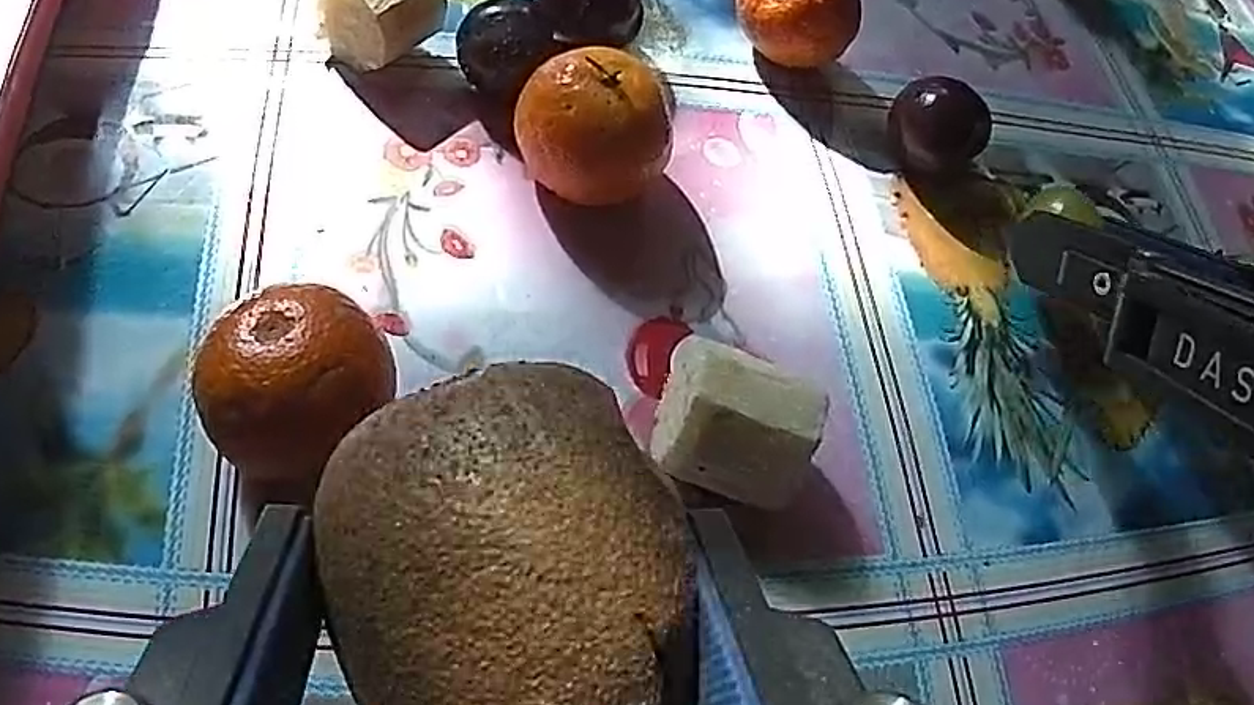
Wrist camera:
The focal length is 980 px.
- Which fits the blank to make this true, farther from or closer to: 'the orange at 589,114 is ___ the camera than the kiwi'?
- farther from
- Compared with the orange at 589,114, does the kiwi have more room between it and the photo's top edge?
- yes
